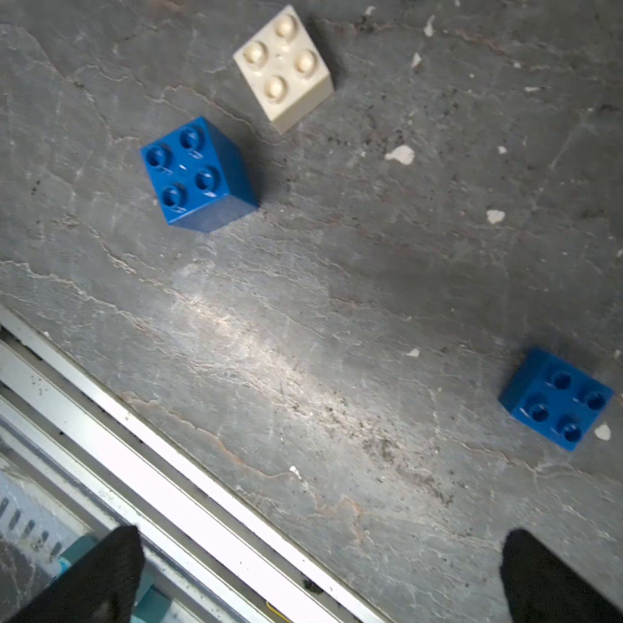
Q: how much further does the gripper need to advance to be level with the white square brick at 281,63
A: 12.9 cm or so.
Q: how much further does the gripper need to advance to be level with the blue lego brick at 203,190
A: 9.5 cm or so.
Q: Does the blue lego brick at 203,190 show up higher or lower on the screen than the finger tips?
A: In the picture, the blue lego brick at 203,190 appears higher than the finger tips.
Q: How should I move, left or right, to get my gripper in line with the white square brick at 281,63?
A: That's left.
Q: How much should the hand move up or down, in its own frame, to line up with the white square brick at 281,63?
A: The gripper should go 11.3 cm up.
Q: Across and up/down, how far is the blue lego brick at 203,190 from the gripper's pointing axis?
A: Move the gripper 5.1 cm left and 6.9 cm up.
